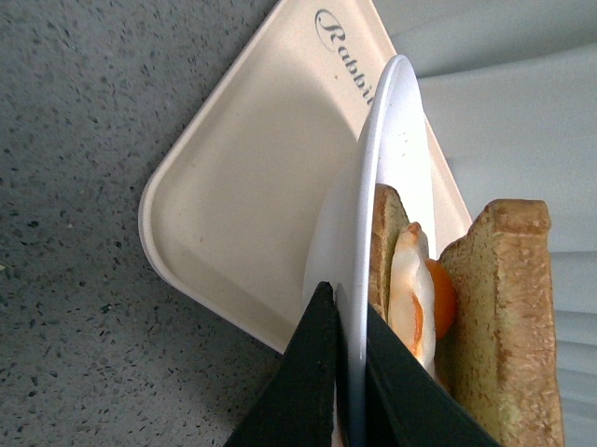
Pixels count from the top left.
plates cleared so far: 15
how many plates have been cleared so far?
15 plates
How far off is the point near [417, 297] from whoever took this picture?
5.1 inches
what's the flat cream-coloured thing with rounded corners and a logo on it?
a tray or cutting board
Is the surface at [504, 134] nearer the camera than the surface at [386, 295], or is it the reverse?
the surface at [386, 295]
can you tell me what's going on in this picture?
a black gripper is at the edge of a tilted white plate, with bread and some white and orange food beside it, above a cream board on a dark speckled counter.
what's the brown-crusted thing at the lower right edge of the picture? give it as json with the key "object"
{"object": "slice of bread"}
